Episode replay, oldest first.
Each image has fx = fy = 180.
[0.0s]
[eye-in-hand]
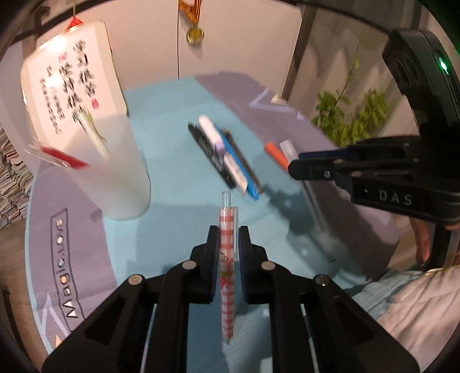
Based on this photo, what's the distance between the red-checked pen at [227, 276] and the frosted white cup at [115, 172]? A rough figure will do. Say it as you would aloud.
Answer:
one hundred eighteen millimetres
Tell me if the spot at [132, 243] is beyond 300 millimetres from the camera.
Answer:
nope
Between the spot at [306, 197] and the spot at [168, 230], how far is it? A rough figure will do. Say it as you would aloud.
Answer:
one hundred seventy-nine millimetres
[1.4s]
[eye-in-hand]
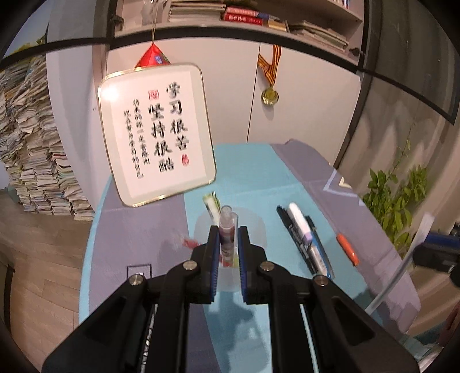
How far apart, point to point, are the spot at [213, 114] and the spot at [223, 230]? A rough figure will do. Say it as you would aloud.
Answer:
five hundred seventy-one millimetres
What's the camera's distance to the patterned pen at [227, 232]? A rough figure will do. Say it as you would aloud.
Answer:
one hundred twelve millimetres
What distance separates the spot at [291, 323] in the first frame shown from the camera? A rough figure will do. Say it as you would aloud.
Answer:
forty-two millimetres
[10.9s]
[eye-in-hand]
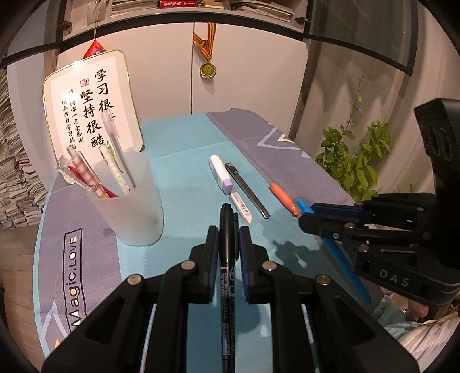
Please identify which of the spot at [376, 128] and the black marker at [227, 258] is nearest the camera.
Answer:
the black marker at [227, 258]
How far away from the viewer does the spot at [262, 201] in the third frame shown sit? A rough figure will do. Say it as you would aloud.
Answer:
two hundred sixty-nine millimetres
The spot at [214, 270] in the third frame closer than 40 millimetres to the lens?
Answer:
nope
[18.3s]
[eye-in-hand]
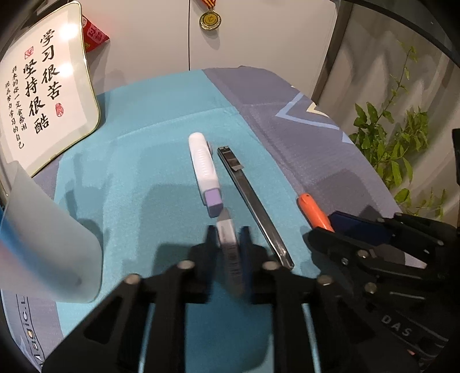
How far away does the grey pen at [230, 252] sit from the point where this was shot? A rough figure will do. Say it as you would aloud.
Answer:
one hundred sixteen millimetres
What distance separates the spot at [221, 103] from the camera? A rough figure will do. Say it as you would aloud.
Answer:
two hundred thirty millimetres
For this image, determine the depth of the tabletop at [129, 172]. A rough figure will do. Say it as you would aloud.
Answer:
one hundred fifty-three millimetres
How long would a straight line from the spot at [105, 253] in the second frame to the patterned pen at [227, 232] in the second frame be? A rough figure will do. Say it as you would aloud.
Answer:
two hundred thirty millimetres
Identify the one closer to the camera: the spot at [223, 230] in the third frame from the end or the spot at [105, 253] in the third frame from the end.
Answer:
the spot at [223, 230] in the third frame from the end
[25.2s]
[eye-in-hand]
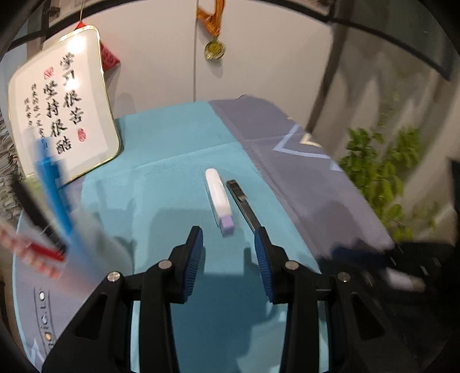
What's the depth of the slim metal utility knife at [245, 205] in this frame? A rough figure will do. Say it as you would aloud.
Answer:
one hundred ninety-seven millimetres
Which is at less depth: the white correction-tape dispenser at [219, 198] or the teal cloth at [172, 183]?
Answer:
the white correction-tape dispenser
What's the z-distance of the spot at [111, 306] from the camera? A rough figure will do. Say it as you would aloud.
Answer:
forty-five millimetres
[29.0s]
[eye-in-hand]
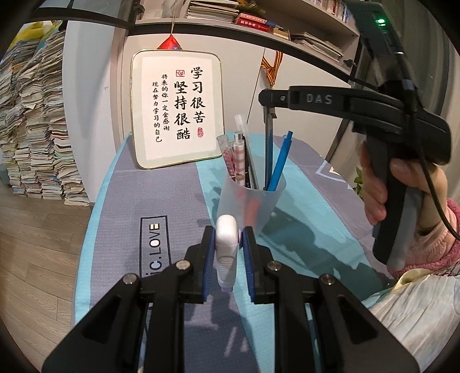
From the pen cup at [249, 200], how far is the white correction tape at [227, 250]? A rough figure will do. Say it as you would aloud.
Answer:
eighty millimetres
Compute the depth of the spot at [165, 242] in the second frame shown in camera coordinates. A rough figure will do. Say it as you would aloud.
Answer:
two hundred forty-five millimetres
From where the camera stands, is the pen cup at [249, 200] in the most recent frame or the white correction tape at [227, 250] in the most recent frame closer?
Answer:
the white correction tape
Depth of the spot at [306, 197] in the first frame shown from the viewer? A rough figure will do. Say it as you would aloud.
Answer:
two hundred twenty-two millimetres
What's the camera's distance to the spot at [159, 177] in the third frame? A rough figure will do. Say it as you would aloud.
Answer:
two hundred eighty-five millimetres
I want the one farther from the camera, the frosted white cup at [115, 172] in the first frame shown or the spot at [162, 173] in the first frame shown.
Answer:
the spot at [162, 173] in the first frame shown
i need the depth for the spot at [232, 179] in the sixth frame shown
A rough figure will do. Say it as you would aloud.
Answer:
one hundred eighty-three millimetres
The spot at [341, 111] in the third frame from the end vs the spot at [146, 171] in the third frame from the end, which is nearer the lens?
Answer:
the spot at [146, 171] in the third frame from the end
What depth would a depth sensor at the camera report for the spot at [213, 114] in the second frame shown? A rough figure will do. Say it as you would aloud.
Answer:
five hundred ninety-nine millimetres
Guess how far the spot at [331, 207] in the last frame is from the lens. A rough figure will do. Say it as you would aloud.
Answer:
three hundred thirty-two millimetres
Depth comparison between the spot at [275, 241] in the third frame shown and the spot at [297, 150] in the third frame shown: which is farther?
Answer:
the spot at [297, 150] in the third frame shown
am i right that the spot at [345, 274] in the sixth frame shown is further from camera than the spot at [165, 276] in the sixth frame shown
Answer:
yep
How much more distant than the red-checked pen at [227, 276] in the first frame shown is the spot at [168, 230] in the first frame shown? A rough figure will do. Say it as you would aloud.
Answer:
sixty-seven millimetres
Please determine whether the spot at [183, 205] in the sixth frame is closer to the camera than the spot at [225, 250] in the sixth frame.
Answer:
nope
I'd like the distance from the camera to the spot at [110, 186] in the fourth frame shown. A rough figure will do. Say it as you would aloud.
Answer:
one hundred forty-three millimetres
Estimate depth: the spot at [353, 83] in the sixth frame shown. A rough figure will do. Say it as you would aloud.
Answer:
six hundred forty-three millimetres
